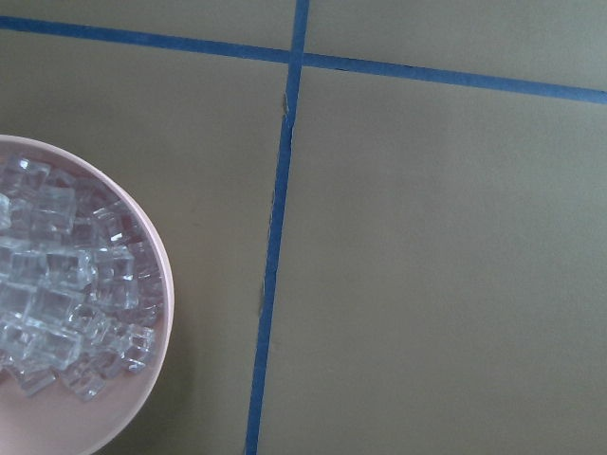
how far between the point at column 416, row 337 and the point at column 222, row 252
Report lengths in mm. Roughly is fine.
I get 172 mm.

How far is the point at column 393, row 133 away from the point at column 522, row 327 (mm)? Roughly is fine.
It comes to 191 mm.

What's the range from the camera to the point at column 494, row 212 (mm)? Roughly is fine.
Estimated at 354 mm.

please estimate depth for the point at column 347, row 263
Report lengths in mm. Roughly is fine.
Roughly 353 mm from the viewpoint.

